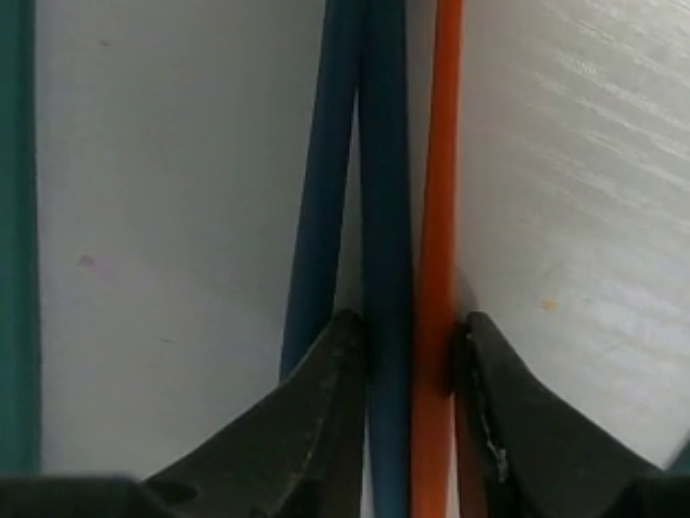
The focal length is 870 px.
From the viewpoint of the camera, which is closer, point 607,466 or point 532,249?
point 607,466

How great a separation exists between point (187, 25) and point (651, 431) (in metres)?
0.108

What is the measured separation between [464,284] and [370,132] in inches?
1.29

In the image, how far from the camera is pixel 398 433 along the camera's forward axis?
0.514 ft

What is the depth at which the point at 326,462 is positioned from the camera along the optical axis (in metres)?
0.087

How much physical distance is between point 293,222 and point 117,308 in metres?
0.037

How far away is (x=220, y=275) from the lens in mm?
151

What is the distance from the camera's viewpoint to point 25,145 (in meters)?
0.142

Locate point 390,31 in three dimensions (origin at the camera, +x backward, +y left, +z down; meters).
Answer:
(-0.123, -0.007, -0.033)

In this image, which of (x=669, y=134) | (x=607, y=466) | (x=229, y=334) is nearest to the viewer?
(x=607, y=466)

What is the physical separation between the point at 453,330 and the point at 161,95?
6.1cm

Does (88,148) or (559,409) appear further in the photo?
(88,148)

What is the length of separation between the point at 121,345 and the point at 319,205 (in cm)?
4.9

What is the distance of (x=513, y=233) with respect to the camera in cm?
14.1

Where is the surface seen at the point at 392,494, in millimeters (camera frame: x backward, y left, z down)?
(-165, -9, 44)

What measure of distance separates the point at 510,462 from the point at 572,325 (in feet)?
0.231

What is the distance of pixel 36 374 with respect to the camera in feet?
0.541

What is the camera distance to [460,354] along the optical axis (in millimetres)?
129

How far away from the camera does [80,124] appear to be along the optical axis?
140mm

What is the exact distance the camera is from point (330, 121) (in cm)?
12.9

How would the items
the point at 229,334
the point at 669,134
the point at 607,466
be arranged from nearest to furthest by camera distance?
the point at 607,466 → the point at 669,134 → the point at 229,334

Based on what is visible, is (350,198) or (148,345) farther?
(148,345)

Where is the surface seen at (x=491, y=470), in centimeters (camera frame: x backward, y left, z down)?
(-8.1, -1.4, 2.0)
